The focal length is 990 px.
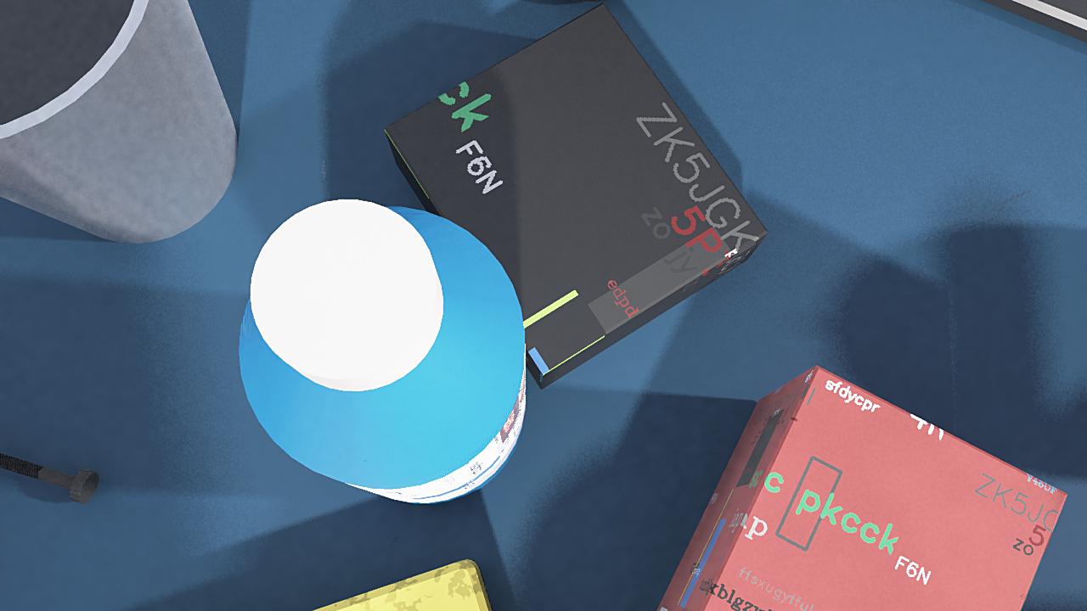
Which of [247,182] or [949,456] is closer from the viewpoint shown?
[949,456]

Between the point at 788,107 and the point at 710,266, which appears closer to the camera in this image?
the point at 710,266

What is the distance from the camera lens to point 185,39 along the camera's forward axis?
0.244m

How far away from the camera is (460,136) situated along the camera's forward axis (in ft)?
0.950

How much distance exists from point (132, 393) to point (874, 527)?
215 millimetres

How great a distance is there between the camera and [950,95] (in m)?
0.329

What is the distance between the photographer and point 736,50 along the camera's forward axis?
0.331 meters

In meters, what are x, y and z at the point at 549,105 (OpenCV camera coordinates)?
(0.002, -0.059, 0.292)

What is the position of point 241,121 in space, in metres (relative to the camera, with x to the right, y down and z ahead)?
(-0.098, -0.060, 0.322)

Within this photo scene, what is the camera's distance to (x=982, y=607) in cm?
23.0

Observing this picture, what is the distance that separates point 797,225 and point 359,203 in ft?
0.623

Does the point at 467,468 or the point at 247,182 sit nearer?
the point at 467,468

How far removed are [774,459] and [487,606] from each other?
8.9cm

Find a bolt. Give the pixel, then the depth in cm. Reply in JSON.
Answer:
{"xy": [76, 484], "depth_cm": 28.5}

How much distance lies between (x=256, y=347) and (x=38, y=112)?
0.071 meters

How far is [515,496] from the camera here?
296mm

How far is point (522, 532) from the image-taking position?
294mm

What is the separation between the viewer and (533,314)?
10.93 inches

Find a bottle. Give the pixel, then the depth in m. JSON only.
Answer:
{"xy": [385, 350], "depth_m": 0.158}
